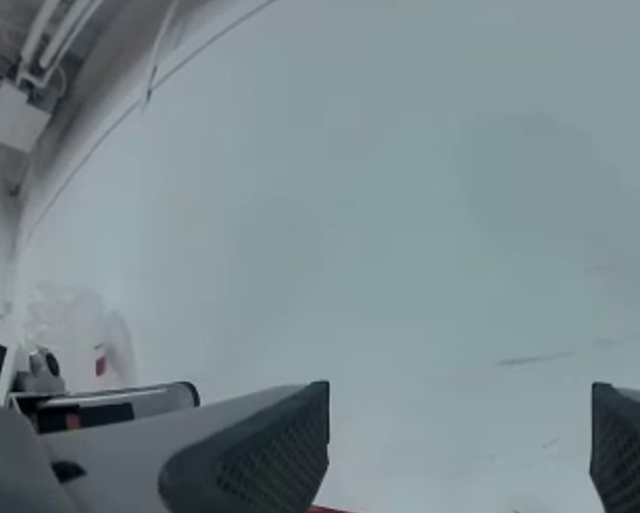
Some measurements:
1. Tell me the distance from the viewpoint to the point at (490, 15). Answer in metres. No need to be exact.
0.46 metres
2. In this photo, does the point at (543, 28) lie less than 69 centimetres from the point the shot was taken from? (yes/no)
yes
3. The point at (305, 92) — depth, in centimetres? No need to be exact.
71 centimetres
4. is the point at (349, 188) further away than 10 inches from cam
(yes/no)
yes
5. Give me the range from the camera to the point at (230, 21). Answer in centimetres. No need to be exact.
102 centimetres
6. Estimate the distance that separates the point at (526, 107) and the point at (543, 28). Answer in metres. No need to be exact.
0.19 metres
